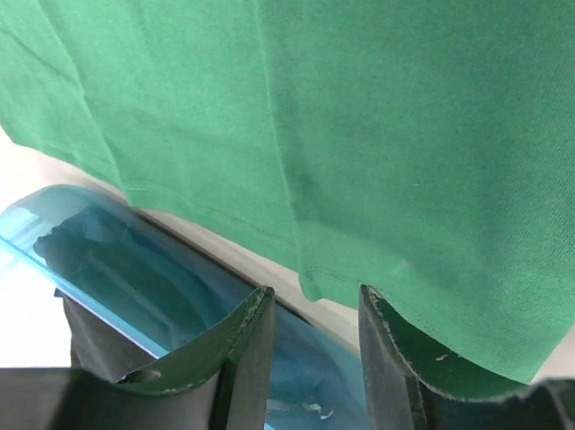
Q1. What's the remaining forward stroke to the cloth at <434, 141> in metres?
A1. 0.022

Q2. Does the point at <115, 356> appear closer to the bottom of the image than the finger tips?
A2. yes

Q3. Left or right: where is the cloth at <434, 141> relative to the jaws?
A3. right

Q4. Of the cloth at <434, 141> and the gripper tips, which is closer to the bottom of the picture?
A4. the gripper tips

